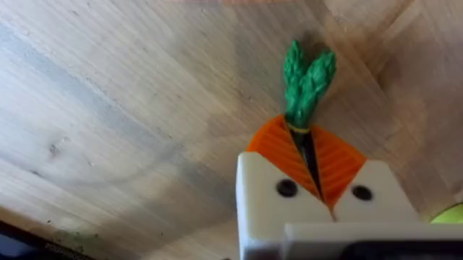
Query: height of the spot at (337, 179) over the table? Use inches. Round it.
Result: Its height is 4 in.
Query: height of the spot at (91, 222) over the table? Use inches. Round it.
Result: It's 0 in up.
